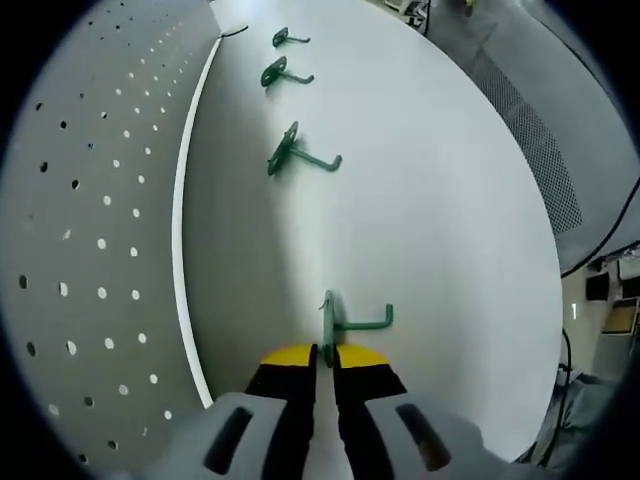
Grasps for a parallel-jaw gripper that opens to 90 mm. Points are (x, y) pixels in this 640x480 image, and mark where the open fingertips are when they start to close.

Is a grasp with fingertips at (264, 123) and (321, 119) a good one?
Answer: No

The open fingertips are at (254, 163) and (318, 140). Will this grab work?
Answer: Yes

